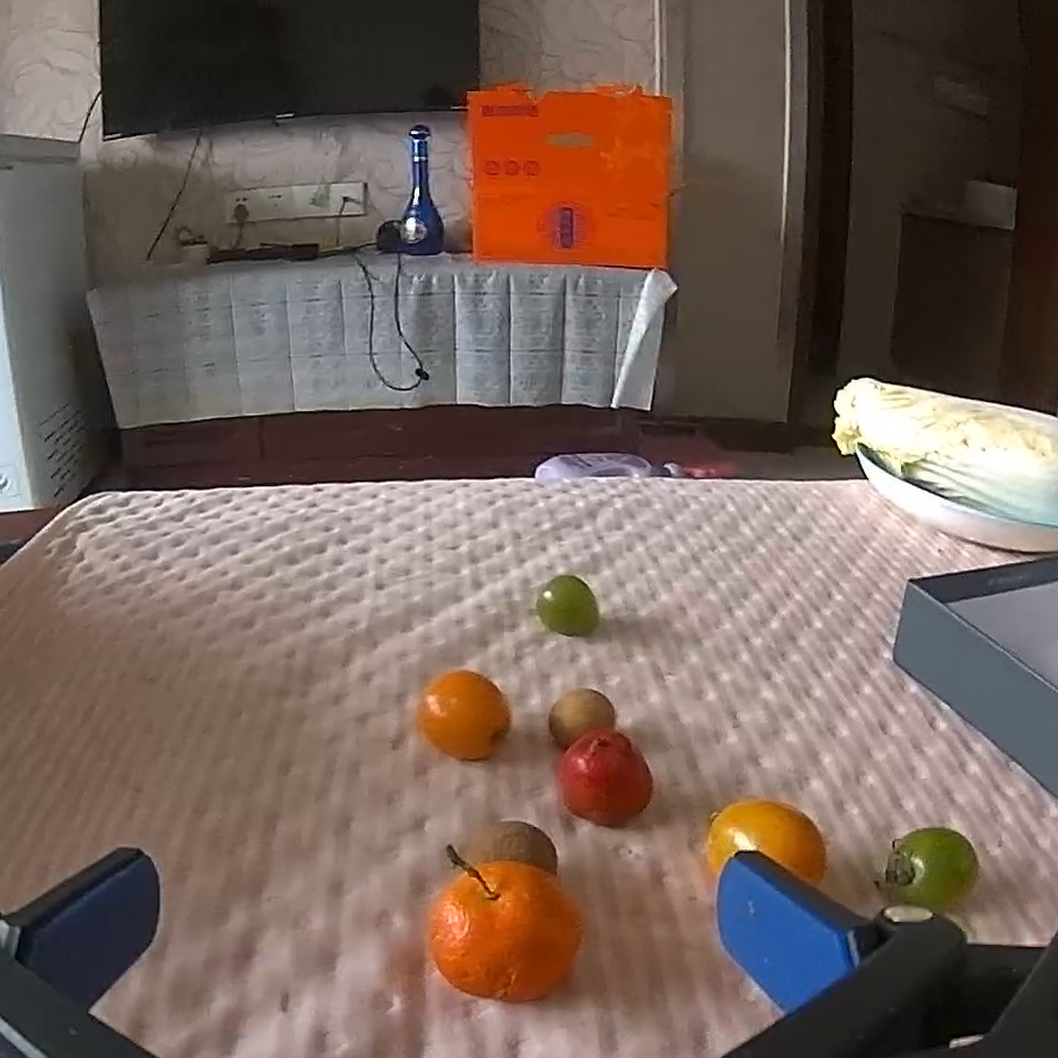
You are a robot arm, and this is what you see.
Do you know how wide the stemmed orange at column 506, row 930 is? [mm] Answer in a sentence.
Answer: To grasp the stemmed orange at column 506, row 930, the gripper must open about 41mm.
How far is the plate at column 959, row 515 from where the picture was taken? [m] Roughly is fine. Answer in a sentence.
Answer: In camera coordinates, the plate at column 959, row 515 has a depth of 0.47m.
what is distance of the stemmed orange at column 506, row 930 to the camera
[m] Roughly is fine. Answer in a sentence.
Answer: The range from the camera to the stemmed orange at column 506, row 930 is 0.21m.
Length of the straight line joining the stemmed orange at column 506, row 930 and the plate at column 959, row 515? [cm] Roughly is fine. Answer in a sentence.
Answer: The plate at column 959, row 515 lies at a distance from the stemmed orange at column 506, row 930 of about 44cm.
